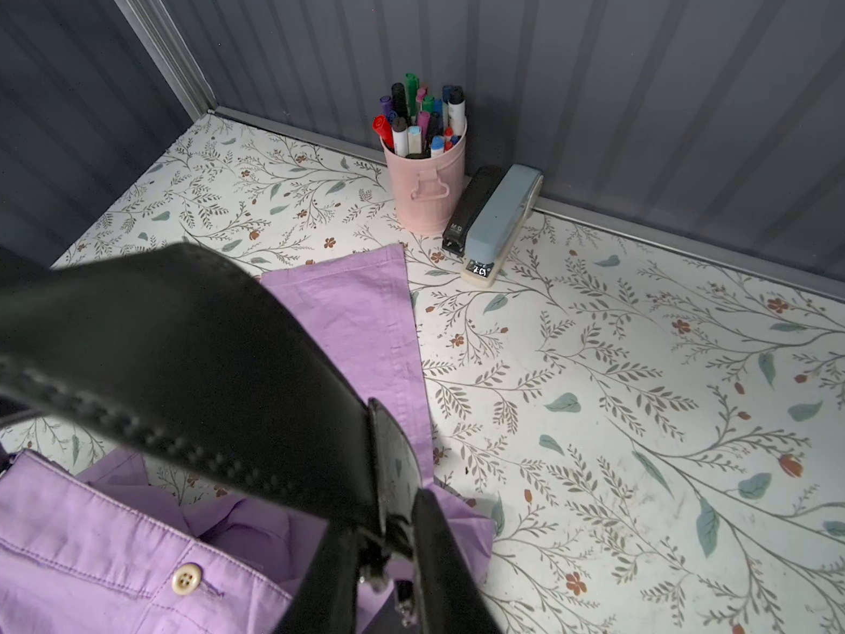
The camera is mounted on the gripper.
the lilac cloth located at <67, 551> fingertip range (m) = 0.228
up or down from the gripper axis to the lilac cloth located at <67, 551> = down
